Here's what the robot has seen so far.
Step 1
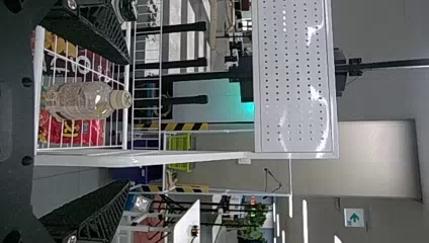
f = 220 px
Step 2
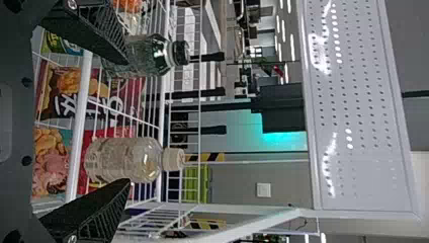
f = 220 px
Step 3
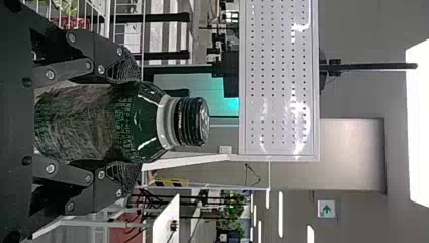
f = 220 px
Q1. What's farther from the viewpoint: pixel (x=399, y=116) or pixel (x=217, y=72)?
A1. pixel (x=399, y=116)

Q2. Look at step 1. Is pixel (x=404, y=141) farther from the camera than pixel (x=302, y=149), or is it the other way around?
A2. pixel (x=404, y=141)

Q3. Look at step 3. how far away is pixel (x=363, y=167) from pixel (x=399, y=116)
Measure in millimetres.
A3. 531 millimeters

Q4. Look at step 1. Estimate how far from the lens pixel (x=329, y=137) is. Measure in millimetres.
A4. 505 millimeters

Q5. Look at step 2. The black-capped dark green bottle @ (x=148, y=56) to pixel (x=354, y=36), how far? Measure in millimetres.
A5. 456 millimeters

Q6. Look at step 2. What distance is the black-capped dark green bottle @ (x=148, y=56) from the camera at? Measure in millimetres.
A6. 325 millimeters

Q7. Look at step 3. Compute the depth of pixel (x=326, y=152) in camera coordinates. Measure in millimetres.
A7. 2003 millimeters

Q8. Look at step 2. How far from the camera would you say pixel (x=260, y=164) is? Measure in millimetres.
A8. 1979 millimeters

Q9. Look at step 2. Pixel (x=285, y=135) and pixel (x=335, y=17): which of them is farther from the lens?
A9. pixel (x=285, y=135)

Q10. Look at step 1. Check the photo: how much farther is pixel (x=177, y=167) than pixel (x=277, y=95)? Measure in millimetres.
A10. 1349 millimeters

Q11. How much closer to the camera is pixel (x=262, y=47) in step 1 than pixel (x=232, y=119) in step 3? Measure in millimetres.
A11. 1597 millimeters

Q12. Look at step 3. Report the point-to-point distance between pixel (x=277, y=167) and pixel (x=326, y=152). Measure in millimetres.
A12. 465 millimeters

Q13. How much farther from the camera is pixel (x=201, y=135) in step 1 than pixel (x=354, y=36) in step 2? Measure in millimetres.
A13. 1674 millimeters

